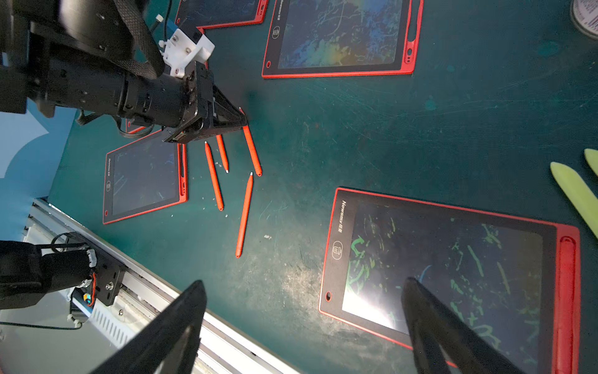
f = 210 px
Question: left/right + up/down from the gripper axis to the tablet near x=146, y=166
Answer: Move 30.3 centimeters left and 8.2 centimeters down.

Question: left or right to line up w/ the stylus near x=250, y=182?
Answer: Left, no doubt.

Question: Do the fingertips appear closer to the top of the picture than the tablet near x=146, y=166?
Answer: No.

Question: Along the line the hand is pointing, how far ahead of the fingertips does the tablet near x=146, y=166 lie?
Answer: Looks like 30.8 centimeters.

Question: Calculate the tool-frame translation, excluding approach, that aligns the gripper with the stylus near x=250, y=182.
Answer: You'd move 7.8 centimeters left and 6.5 centimeters down.

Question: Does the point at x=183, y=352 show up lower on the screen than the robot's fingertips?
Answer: Yes.

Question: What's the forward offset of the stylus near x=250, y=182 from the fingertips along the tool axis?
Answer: Looks like 22.0 centimeters.

